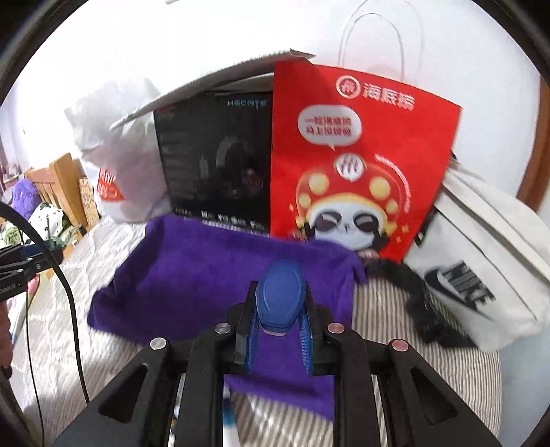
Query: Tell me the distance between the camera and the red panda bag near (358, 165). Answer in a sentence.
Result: It's 236 millimetres away.
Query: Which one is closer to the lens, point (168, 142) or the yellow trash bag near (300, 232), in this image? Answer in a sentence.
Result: I can't tell, because I don't see any yellow trash bag.
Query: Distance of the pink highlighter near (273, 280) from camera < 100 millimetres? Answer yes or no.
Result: This photo doesn't show any pink highlighter.
